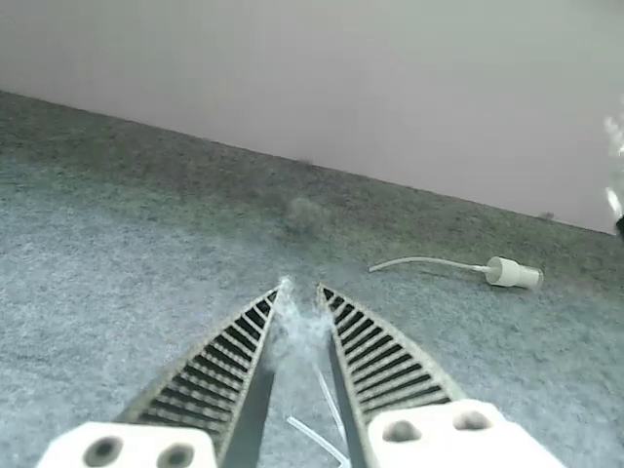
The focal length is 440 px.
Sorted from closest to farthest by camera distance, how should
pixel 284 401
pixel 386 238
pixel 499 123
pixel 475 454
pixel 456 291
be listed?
pixel 475 454
pixel 284 401
pixel 456 291
pixel 386 238
pixel 499 123

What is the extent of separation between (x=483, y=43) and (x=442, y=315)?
246 millimetres

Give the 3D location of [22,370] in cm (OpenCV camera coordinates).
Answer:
(-14.7, 6.9, 22.3)

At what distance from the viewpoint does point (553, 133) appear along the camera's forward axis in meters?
0.430

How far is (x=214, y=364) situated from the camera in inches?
3.83

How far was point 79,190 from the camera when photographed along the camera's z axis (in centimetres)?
35.4

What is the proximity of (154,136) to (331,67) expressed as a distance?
192mm

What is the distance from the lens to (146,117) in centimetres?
46.5

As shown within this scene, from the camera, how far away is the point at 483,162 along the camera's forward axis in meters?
0.454

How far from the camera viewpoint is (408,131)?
17.49 inches

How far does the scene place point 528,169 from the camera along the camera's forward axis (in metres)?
0.453

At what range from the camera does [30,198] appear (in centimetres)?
33.3

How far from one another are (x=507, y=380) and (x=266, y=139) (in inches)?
12.47

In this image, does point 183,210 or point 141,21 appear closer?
point 183,210

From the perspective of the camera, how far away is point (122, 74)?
0.443 meters

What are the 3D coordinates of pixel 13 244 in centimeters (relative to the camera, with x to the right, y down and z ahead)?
(-19.8, 0.7, 29.2)

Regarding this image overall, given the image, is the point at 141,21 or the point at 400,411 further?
the point at 141,21

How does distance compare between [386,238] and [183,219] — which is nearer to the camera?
[183,219]

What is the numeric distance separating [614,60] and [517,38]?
0.090 m

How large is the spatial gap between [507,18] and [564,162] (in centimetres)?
15.7

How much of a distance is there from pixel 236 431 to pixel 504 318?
0.983ft

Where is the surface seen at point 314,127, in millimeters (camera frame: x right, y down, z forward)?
(2, -109, 452)

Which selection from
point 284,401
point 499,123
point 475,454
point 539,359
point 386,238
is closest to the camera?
point 475,454
